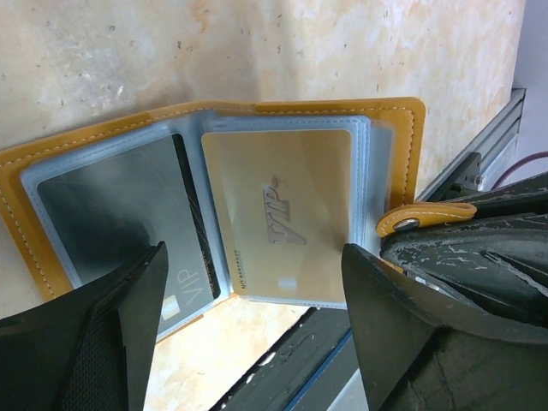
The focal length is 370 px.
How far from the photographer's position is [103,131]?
131 mm

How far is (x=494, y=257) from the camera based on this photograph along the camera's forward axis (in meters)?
0.141

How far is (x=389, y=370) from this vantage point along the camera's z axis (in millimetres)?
98

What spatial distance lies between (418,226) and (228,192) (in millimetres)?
76

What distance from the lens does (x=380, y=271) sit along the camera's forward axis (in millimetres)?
113

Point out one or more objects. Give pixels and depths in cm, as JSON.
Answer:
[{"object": "dark card", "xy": [124, 215], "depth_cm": 13.7}, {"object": "gold card", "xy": [287, 215], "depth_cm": 14.9}]

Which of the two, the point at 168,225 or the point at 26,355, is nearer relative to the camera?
the point at 26,355

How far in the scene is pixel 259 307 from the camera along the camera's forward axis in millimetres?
235

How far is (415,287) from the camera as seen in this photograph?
10.1 centimetres

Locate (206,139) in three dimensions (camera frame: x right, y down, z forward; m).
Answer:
(-0.026, -0.025, 0.140)

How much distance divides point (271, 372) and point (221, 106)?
0.617ft

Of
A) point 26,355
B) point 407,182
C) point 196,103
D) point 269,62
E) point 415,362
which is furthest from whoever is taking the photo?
point 269,62

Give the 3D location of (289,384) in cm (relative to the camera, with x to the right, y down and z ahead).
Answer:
(1.2, 13.7, 28.3)

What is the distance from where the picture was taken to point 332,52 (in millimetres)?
225

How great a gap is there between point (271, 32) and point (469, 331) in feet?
0.540

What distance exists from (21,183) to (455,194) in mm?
423

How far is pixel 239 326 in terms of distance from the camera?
22.5cm

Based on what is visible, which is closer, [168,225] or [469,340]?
[469,340]
